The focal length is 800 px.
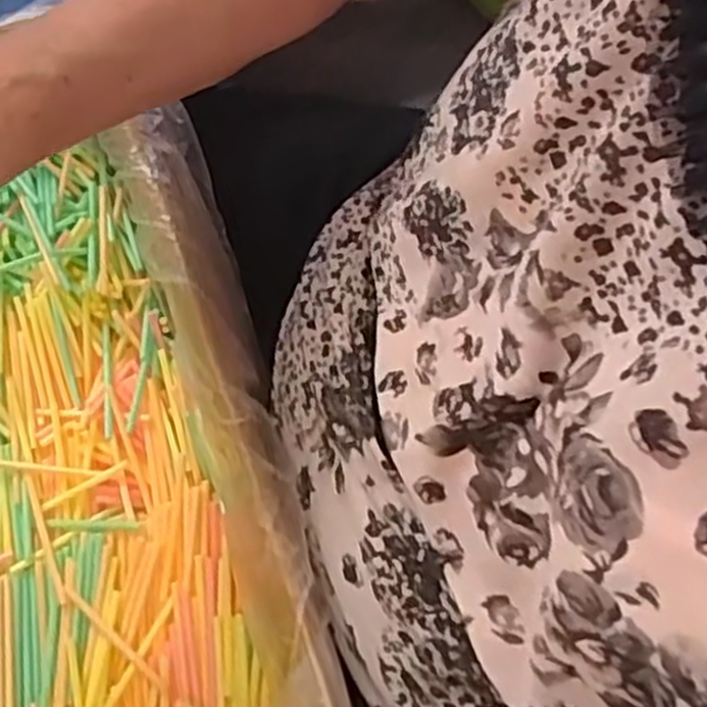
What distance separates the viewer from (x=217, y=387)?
33.6 cm

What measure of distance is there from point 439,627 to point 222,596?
102 millimetres

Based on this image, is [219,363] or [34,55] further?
[219,363]

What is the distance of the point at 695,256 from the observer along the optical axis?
22.0 cm

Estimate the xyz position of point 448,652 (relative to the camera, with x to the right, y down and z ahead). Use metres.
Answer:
(0.028, 0.099, 0.316)

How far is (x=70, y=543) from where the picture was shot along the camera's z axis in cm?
38.2

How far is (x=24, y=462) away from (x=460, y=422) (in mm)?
222

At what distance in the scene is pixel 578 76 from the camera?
234 mm

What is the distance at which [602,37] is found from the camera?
0.224 m

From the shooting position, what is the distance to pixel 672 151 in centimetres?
21.5

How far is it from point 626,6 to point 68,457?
0.311 meters

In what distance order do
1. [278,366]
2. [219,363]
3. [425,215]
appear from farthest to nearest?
1. [278,366]
2. [219,363]
3. [425,215]

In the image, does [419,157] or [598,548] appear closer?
[598,548]

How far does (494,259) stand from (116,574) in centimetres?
22.1

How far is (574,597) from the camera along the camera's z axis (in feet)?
0.830

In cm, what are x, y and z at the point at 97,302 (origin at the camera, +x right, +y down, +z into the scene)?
(-13.2, -2.6, 39.8)

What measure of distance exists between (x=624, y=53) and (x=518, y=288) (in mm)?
76

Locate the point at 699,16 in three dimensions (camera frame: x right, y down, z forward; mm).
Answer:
(82, -83, 200)

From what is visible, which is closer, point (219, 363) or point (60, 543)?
point (219, 363)

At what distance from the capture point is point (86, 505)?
386mm

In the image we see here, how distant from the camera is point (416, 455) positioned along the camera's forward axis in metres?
0.300

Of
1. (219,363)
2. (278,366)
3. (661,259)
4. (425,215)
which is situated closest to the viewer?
(661,259)
